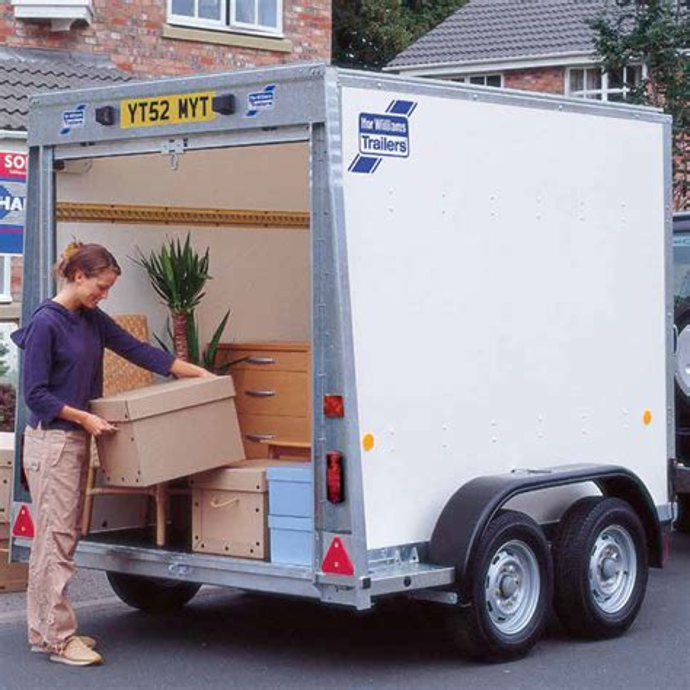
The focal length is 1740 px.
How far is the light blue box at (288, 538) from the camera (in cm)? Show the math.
Edges: (291, 516), (291, 565)
True size ≈ 21.5 cm
Size in the image = 565 − 516 = 49 px
Distance = focal length × true size / size in the image = 1740 × 21.5 / 49 = 763.5 cm
